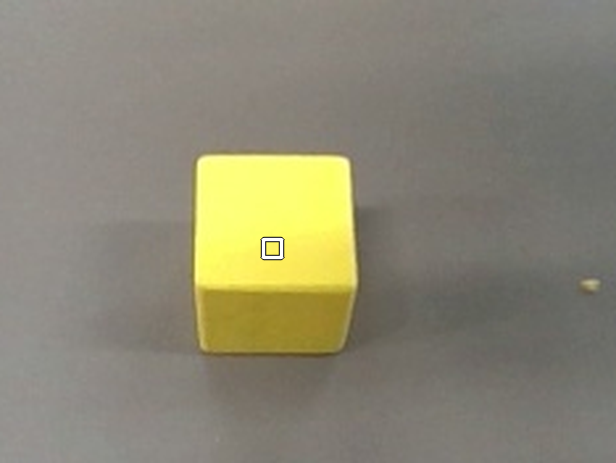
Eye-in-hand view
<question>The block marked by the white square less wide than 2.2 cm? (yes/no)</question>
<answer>no</answer>
